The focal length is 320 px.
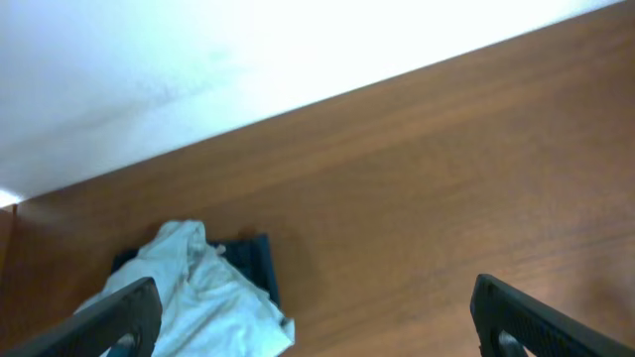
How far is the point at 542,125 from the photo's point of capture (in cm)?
54.4

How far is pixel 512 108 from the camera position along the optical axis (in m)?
0.568

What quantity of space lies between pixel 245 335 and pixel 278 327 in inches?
1.53

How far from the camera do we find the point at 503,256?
45.8 cm

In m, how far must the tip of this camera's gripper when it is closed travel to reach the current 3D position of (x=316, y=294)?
0.404

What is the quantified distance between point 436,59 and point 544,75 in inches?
7.70

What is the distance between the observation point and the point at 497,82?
1.965 ft

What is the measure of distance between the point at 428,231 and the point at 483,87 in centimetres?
30.8

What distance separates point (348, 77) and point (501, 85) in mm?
284

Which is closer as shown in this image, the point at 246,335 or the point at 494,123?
the point at 246,335

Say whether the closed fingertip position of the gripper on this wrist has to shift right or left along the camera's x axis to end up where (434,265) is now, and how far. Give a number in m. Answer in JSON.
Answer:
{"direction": "right", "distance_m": 0.169}

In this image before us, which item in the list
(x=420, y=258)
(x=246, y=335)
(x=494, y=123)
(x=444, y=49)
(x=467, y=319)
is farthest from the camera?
(x=444, y=49)

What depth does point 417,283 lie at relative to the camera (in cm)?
46.0

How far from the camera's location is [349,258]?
492 millimetres

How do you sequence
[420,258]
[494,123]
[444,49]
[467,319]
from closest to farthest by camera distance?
[467,319] → [420,258] → [494,123] → [444,49]

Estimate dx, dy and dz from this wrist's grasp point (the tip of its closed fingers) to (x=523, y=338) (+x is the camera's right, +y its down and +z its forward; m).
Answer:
(0.048, 0.003, -0.023)

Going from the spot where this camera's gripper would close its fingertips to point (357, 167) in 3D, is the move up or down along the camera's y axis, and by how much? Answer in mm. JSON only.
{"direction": "up", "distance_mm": 55}

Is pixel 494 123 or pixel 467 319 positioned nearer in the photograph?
pixel 467 319

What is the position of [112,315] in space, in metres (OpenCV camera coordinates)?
(-0.047, 0.031, 0.073)

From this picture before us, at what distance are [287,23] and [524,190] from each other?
0.448 m

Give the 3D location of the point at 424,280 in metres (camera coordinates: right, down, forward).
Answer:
(0.151, 0.145, 0.460)

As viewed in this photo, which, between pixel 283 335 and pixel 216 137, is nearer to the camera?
pixel 283 335

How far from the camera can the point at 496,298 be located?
82 millimetres

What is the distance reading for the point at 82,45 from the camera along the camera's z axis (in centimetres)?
43.5

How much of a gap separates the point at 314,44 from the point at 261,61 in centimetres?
9.2

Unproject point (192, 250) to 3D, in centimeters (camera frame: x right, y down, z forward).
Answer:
(-18.5, 10.5, 47.3)

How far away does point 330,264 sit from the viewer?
0.492 meters
